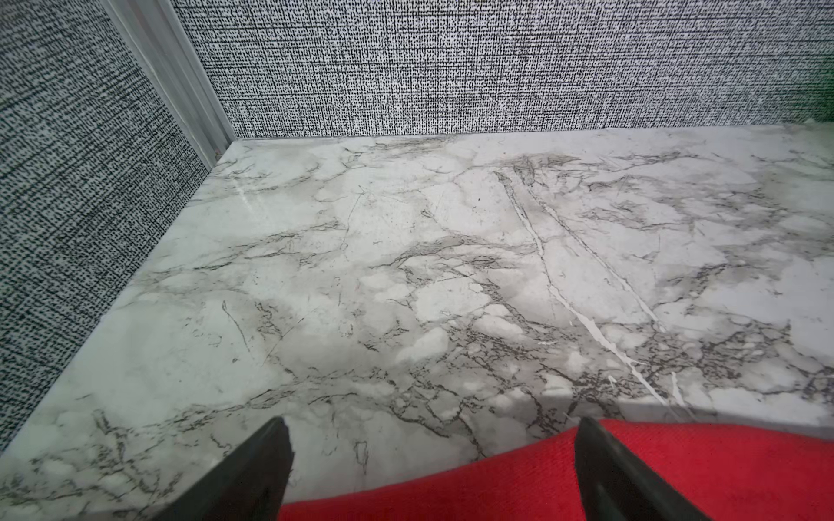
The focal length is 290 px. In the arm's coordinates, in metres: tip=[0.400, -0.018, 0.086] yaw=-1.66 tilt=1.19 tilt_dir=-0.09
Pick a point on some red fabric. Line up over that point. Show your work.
Red fabric: pixel (496, 477)
Where the gripper would land: (427, 472)
Gap right in the image: about 0.031 m
Gap up in the image: about -0.006 m
Image right, in the arm's axes = (cos(yaw), sin(yaw)) = (cos(-1.66), sin(-1.66)) = (-0.089, -0.996)
Image up, in the arm's axes = (-sin(yaw), cos(yaw)) = (0.996, -0.089)
Move = gap right * image right + gap up * image up = 0.031 * (-0.089, -0.996) + (-0.006) * (0.996, -0.089) = (-0.009, -0.030) m
Target = tip + move = (0.400, -0.018) + (-0.009, -0.030) = (0.391, -0.048) m
Length of the move = sqrt((-0.009)^2 + (-0.030)^2) = 0.031 m
Lined up already (within 0.02 m)? 0.031 >= 0.02, so no
